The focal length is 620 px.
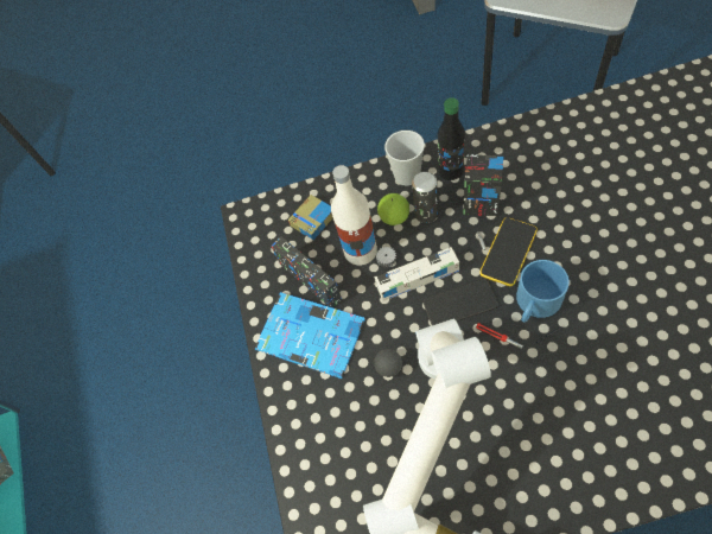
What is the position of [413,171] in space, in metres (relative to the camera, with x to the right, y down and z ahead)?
(0.133, -0.221, 1.428)

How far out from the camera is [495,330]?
4.169ft

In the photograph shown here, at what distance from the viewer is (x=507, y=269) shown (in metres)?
1.336

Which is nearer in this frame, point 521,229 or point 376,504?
point 376,504

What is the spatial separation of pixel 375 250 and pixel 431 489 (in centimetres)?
51.7

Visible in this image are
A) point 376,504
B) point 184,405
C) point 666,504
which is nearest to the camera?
point 376,504

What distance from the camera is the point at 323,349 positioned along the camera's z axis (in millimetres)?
1303

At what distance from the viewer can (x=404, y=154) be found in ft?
4.849

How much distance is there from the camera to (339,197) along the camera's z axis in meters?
1.205

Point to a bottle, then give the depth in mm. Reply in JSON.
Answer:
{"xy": [353, 220], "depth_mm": 1233}

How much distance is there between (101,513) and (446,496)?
120.0 cm

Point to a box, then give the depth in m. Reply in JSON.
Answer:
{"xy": [306, 272], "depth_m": 1.304}

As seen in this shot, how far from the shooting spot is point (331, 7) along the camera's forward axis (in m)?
2.746

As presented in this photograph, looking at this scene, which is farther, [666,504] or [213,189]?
[213,189]

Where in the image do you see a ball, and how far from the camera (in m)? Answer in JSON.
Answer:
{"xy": [388, 362], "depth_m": 1.224}

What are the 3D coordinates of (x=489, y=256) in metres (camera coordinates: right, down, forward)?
(0.291, -0.022, 1.356)

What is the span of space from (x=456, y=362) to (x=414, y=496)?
0.228 metres

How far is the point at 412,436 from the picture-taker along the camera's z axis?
101.7 cm

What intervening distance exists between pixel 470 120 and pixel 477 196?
1.084m

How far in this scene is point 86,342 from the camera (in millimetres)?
2114
